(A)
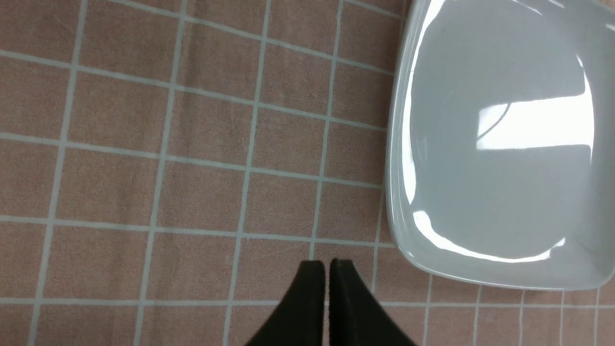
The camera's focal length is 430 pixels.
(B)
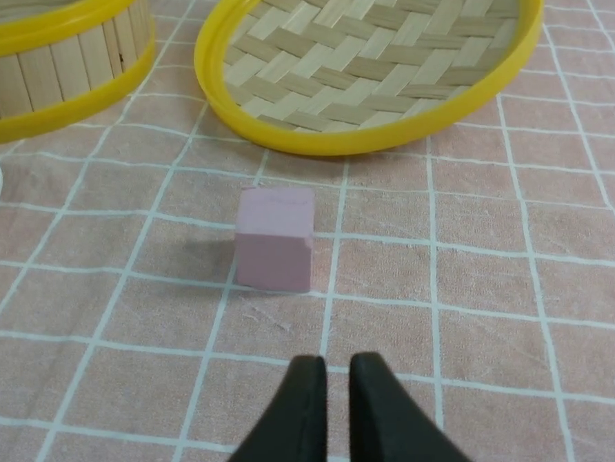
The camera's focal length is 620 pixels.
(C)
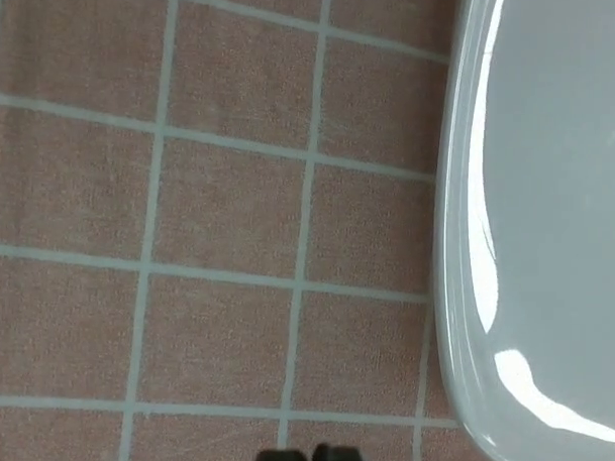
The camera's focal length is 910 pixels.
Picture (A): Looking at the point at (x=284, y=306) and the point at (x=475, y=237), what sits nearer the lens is the point at (x=284, y=306).
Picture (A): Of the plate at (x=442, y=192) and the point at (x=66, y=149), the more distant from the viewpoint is the plate at (x=442, y=192).
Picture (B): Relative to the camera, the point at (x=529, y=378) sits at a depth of 26.0 cm.
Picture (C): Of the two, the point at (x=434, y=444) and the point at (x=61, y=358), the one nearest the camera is the point at (x=61, y=358).
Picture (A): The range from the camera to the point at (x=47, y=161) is 21.0 cm.
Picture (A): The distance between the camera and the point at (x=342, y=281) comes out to 10.1 cm.
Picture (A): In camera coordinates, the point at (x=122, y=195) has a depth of 22.3 cm.
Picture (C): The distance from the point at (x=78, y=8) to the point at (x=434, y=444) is 16.9 cm.
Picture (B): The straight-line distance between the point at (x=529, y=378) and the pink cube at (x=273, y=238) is 12.2 cm.
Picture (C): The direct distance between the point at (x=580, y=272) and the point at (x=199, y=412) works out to 14.2 cm.
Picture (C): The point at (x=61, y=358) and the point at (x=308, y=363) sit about 7.3 cm from each other.
